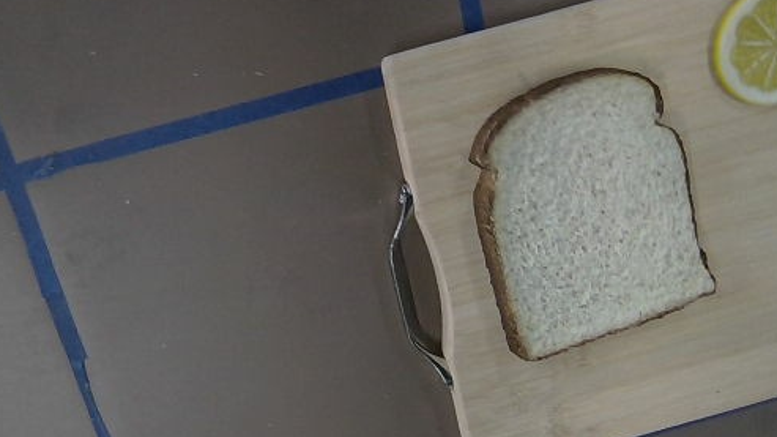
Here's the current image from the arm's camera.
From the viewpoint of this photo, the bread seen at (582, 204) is 36.3 centimeters away.
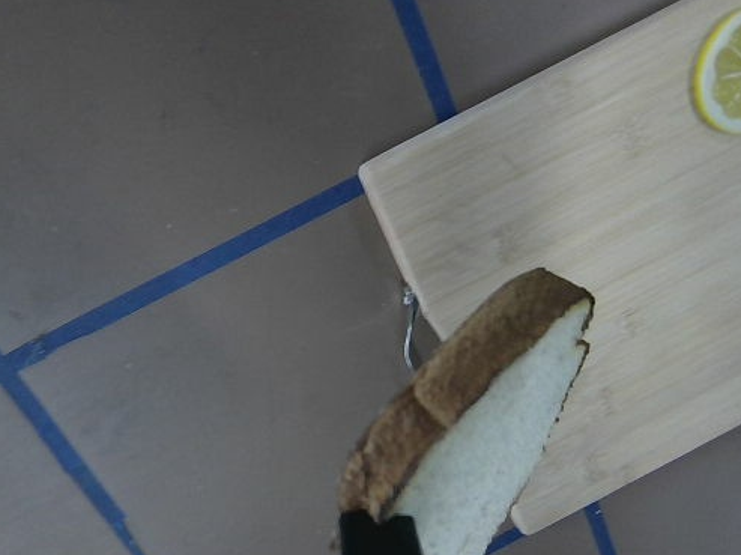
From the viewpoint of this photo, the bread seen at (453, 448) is 15.9 centimeters away.
